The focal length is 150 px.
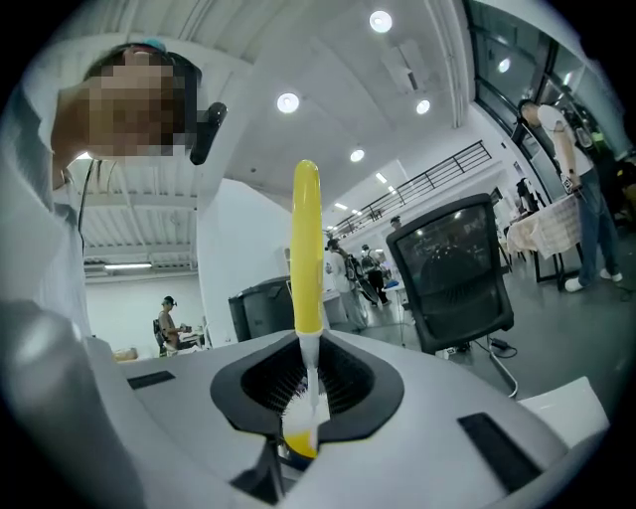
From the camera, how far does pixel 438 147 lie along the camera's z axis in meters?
3.648

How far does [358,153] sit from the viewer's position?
447.8cm

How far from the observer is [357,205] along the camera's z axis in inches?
243.93

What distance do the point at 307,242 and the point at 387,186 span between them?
6462 millimetres

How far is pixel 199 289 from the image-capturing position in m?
3.412

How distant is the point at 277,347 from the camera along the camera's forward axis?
0.079 metres

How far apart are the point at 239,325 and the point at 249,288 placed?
1.482 feet

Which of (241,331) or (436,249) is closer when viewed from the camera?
(436,249)

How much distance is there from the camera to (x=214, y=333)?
1188 millimetres

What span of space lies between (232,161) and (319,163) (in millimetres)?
3004

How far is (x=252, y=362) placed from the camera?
0.063 meters

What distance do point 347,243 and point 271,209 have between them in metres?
3.830

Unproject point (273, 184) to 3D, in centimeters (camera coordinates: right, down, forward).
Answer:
(-162.7, -277.1, 543.7)

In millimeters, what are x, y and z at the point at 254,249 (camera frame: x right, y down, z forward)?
(-1026, -105, 2439)

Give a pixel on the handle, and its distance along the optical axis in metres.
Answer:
(305, 249), 0.080 metres

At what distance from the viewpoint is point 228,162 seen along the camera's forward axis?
1.353 metres

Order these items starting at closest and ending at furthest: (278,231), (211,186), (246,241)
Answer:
(211,186), (246,241), (278,231)

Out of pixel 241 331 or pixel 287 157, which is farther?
pixel 287 157
